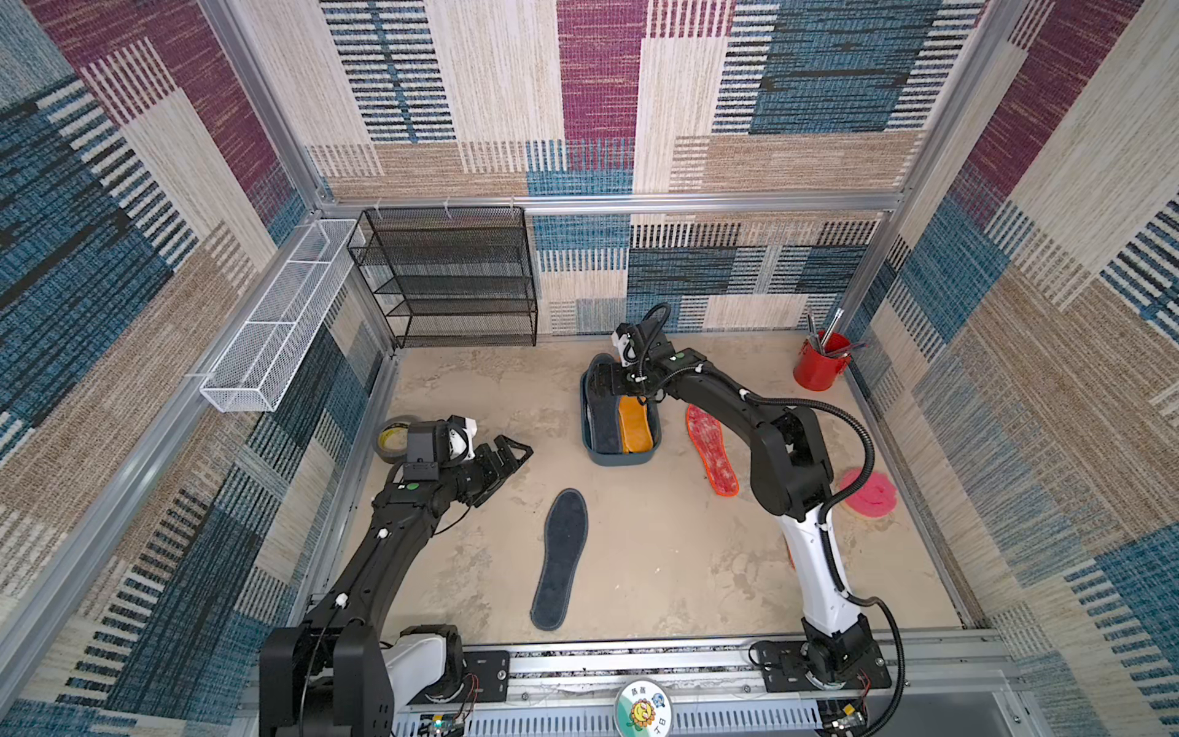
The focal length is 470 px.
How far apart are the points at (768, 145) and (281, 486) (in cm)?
110.3
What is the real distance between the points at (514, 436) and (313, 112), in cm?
71.4
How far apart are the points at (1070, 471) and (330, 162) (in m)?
1.315
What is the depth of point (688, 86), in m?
0.804
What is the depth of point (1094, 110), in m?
0.605
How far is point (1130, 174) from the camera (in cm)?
56.6
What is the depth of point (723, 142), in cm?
88.2
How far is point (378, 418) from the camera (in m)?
1.105
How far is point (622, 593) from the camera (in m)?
0.831
